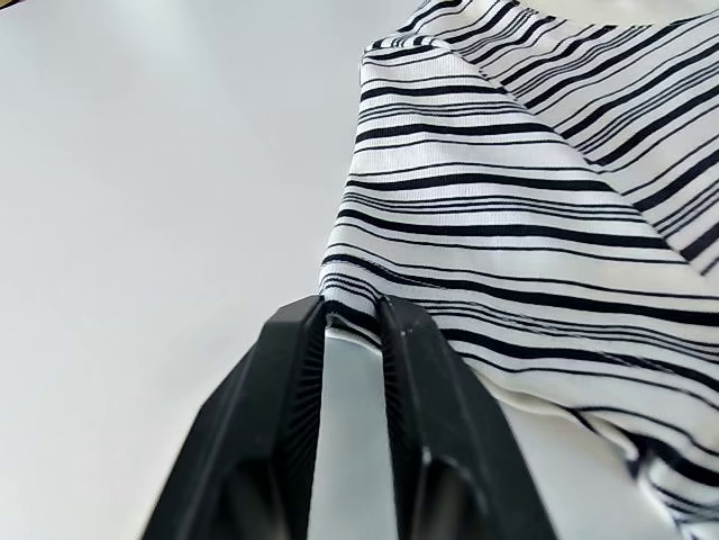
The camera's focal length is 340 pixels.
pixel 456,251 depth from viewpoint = 112 mm.
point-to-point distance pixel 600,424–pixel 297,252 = 100 mm.
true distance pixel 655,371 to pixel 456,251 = 61 mm.
